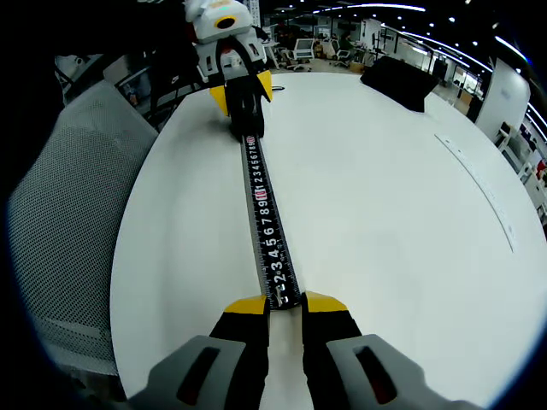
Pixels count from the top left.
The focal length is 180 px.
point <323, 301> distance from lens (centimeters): 9.2
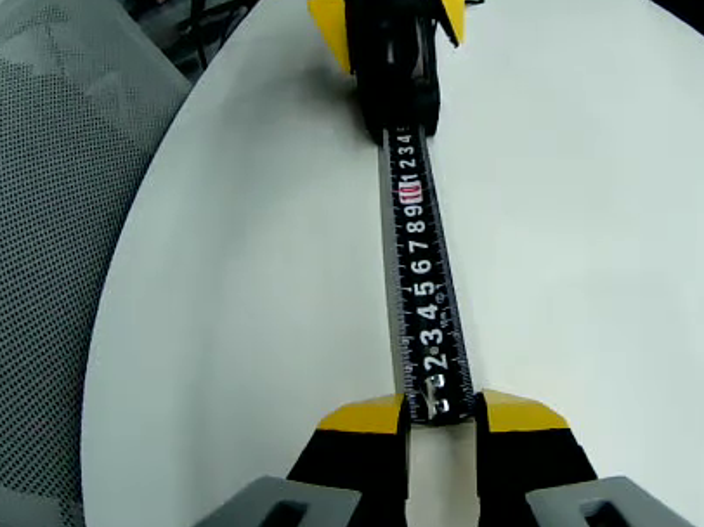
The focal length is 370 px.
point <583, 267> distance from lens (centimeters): 13.8
